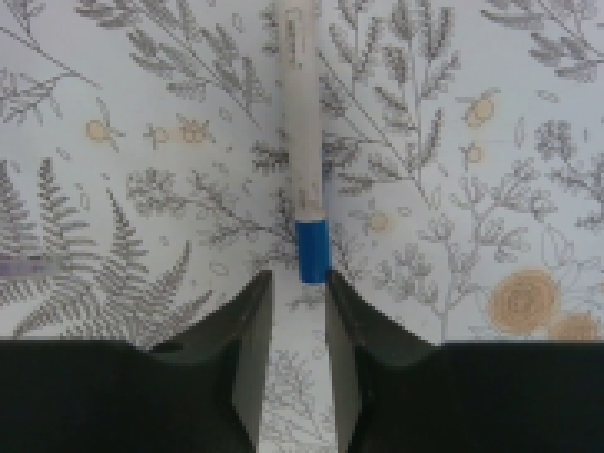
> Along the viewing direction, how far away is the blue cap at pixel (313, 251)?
17.2cm
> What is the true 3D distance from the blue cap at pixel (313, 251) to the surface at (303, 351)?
6.5cm
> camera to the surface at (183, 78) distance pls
15.6cm
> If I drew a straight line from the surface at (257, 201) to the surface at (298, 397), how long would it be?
11.8cm
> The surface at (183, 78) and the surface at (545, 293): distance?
21.1cm
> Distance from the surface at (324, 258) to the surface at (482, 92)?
10.3cm
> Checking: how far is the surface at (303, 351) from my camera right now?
20.3cm
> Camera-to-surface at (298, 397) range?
21.4cm
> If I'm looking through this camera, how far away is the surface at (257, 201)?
17.5cm
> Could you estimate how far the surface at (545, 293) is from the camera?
19.9cm
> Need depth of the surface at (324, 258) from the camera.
17.3cm
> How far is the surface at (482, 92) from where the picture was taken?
16.4cm
